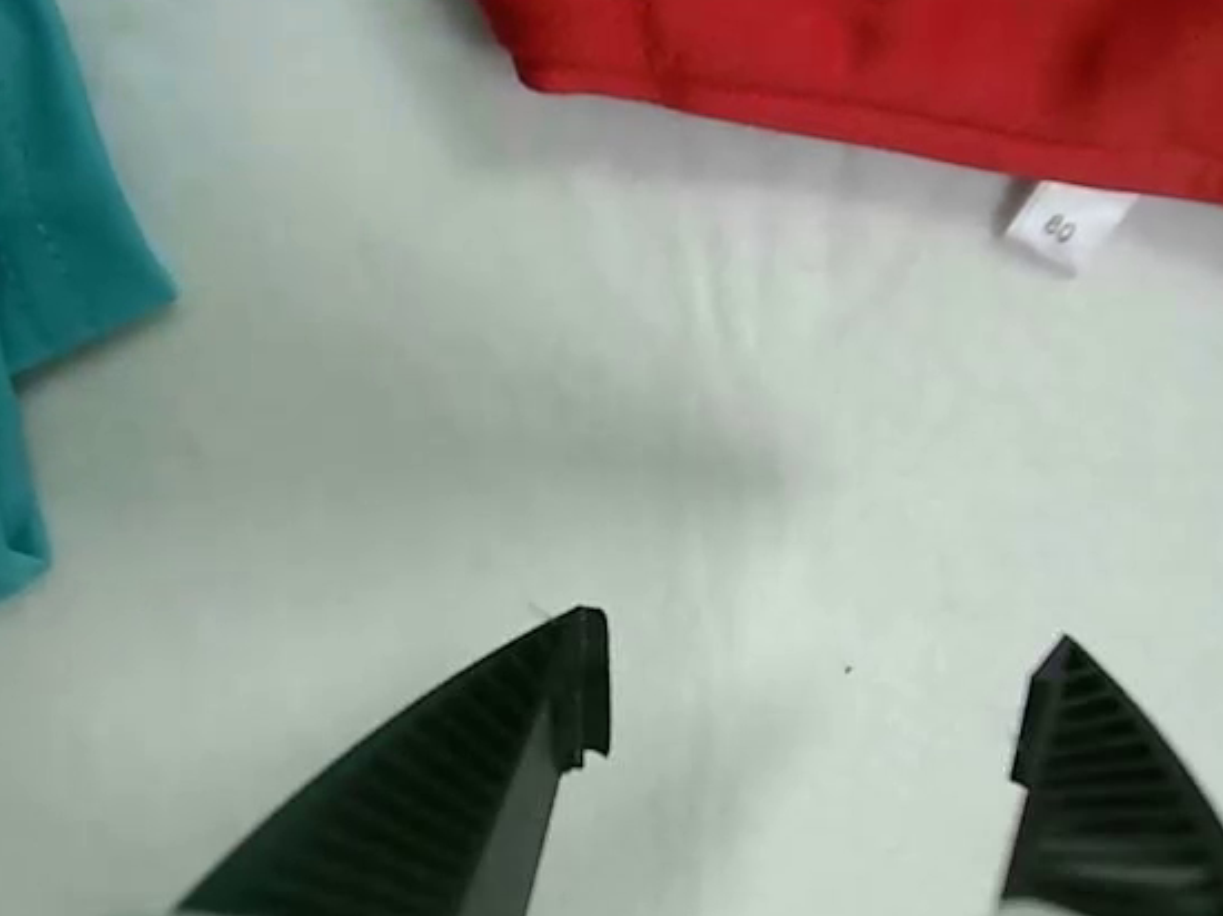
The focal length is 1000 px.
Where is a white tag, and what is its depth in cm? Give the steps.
Location: (1059, 227)
Edge pixels: (1022, 191), (1105, 237)
Size in the image = √((1105 − 1022)² + (237 − 191)²) = 95 px
True size ≈ 1.4 cm
Depth = focal length × true size / size in the image = 1000 × 1.4 / 95 = 14.7 cm
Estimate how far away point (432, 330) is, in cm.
14.8
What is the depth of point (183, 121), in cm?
14.0
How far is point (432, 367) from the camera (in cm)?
14.9
